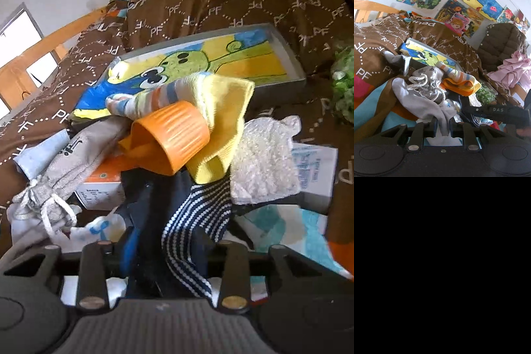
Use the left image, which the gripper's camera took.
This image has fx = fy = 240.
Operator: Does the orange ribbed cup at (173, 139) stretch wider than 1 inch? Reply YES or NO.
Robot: YES
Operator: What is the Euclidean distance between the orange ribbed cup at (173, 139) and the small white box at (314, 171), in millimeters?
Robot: 116 millimeters
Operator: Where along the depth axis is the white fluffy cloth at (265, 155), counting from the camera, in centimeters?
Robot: 17.9 centimeters
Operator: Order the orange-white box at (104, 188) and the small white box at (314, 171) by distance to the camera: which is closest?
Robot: the small white box
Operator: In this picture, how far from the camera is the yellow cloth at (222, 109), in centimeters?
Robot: 16.7 centimeters
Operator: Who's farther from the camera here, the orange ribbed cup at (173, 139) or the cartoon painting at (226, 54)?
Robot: the cartoon painting
